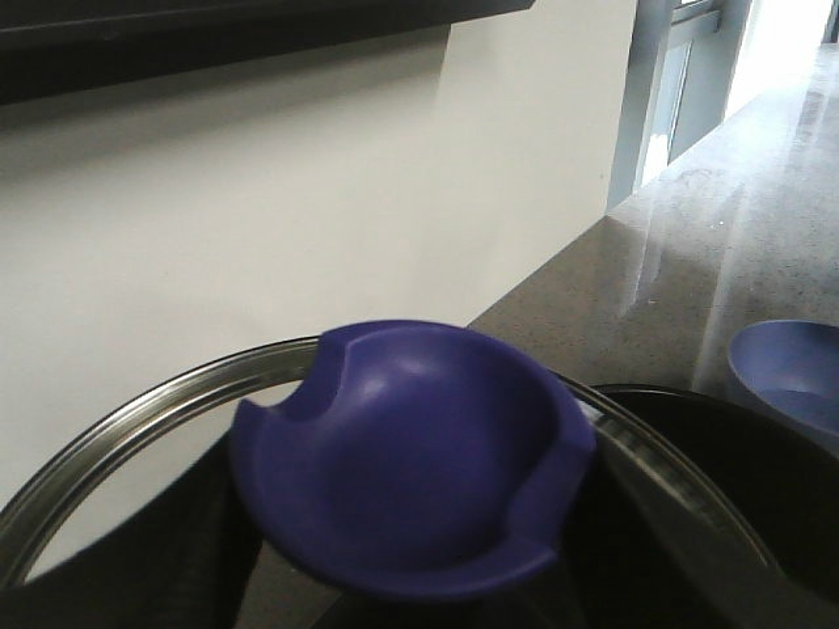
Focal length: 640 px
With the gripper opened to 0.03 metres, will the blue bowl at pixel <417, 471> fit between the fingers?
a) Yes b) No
b
